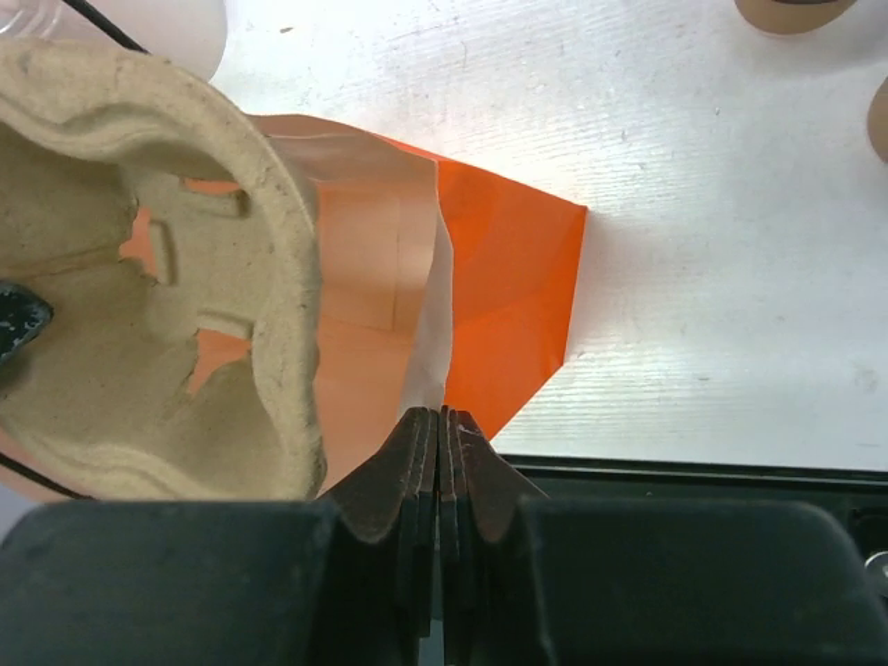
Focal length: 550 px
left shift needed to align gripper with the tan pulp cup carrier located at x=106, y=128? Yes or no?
yes

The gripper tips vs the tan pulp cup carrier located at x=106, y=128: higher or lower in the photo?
lower

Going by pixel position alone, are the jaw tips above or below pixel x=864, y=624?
above

